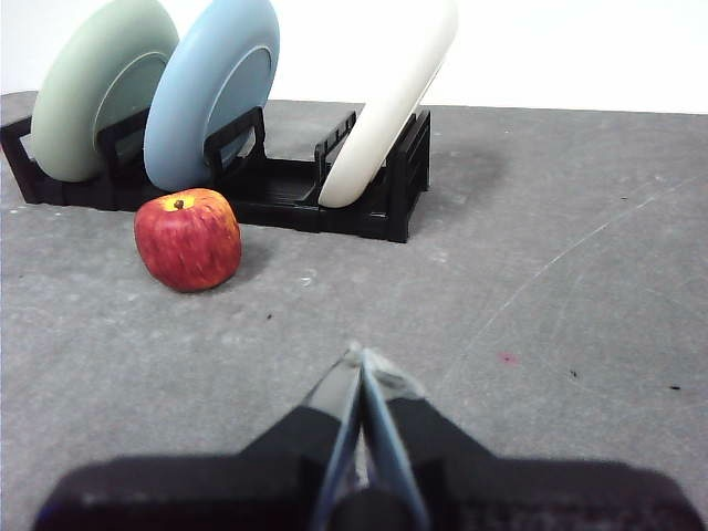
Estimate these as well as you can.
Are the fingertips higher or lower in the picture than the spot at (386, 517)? Higher
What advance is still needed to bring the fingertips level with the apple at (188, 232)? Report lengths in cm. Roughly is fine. 21 cm
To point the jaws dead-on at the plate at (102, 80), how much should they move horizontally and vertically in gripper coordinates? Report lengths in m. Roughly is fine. Left by 0.22 m, up by 0.06 m
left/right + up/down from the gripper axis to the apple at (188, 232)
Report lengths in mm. Left by 117 mm, down by 30 mm
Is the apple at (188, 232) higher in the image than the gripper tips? Yes
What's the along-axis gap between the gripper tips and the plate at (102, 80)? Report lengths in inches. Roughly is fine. 13 in
